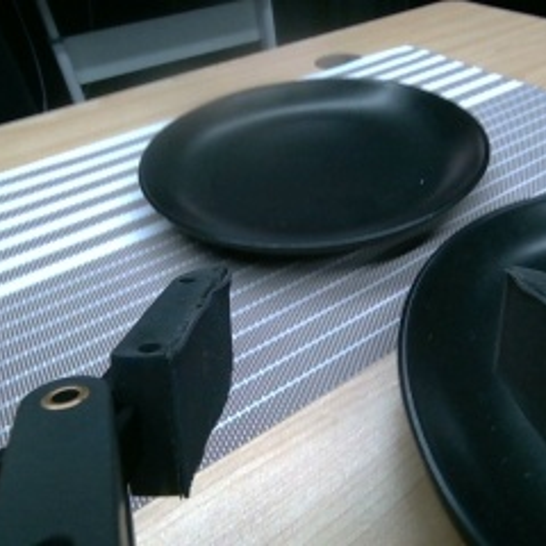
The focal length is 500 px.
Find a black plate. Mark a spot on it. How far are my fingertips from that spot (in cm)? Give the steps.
Where the fingertips would meet: pixel (362, 307), depth ≈ 11.4 cm
Black plate: pixel (310, 167), depth ≈ 32.0 cm
Ahead = object depth - fingertip depth = 32.0 - 11.4 = 20.6 cm
Right of the fingertips ≈ -1.6 cm
Down from the fingertips ≈ -7.7 cm
Straight-line distance = √(ahead² + right² + down²) = √(20.6² + (-1.6)² + (-7.7)²) = 22.1 cm
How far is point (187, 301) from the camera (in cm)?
8.7
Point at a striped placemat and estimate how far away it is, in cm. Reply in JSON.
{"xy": [58, 253], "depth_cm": 28.2}
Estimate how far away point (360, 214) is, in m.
0.276
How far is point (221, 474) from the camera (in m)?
0.178
